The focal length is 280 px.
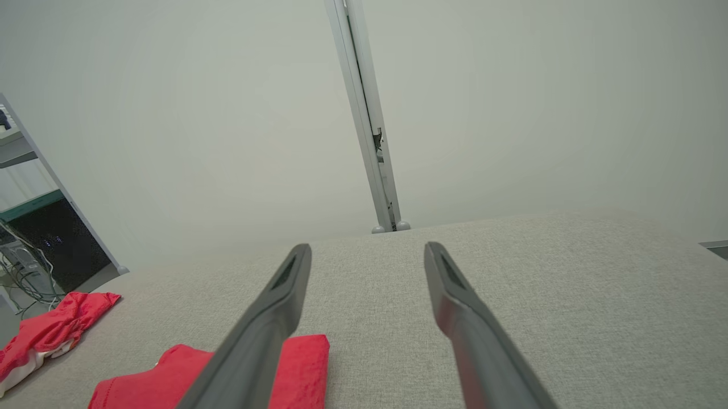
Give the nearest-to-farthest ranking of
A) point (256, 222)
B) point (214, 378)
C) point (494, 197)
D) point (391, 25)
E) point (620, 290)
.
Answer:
point (214, 378) < point (620, 290) < point (391, 25) < point (494, 197) < point (256, 222)

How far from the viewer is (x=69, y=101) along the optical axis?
0.73m

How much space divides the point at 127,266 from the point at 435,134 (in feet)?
3.73

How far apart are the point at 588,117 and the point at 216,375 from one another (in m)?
0.80

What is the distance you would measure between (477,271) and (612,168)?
1.866 feet

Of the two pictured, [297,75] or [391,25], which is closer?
[391,25]

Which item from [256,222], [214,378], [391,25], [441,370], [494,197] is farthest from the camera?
[256,222]

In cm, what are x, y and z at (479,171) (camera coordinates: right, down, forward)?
(28.6, -13.8, 69.0)

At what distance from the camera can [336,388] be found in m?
0.24

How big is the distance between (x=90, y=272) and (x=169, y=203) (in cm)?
123.2

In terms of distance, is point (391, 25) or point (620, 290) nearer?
point (620, 290)

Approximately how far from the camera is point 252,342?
0.07 m

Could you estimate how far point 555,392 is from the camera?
8.00 inches

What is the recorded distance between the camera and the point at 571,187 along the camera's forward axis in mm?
670

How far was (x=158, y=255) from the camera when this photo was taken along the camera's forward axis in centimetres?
94.8

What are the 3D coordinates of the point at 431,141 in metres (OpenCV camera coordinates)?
(0.164, -0.208, 0.675)

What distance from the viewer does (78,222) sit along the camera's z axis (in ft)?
4.96

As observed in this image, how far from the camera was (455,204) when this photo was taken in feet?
2.43

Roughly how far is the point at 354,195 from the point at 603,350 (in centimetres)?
61.3

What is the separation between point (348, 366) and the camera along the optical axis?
25.6 cm

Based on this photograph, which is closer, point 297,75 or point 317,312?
point 317,312

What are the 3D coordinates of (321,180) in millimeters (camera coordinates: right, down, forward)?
(-114, -124, 753)

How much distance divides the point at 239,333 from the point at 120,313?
1.736 ft
